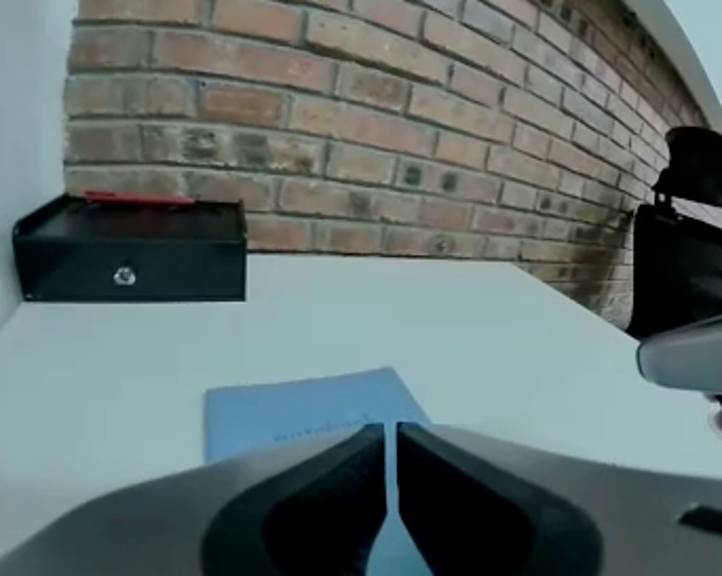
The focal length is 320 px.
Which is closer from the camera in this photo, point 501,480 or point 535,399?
point 501,480

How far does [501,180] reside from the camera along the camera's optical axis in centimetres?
57.4

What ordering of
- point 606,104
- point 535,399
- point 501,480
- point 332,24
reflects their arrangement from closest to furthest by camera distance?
point 501,480 → point 535,399 → point 332,24 → point 606,104

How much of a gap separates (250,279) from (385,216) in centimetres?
24.5

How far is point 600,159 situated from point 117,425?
1008 millimetres

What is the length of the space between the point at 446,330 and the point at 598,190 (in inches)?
27.80

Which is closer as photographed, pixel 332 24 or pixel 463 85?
pixel 332 24

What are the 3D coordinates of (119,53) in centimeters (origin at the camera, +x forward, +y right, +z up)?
(28.4, -30.1, 27.9)

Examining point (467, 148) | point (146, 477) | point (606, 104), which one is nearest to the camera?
point (146, 477)

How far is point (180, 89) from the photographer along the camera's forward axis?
0.333m

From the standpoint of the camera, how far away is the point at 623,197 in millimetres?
769

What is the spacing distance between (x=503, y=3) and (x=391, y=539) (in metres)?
0.718

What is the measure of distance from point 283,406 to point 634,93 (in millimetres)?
1078

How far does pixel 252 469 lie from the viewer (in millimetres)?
74

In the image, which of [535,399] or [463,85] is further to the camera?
[463,85]

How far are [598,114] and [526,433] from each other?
2.565 feet

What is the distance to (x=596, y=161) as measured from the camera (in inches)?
25.83

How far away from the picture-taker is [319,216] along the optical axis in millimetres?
479

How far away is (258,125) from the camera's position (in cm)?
38.9

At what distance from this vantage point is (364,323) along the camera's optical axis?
0.351 m

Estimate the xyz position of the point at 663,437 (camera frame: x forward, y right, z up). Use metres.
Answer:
(0.230, 0.302, -0.159)

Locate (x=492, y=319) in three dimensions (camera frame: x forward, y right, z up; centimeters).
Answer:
(40.8, 17.7, -4.4)

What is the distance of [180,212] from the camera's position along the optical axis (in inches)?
14.37
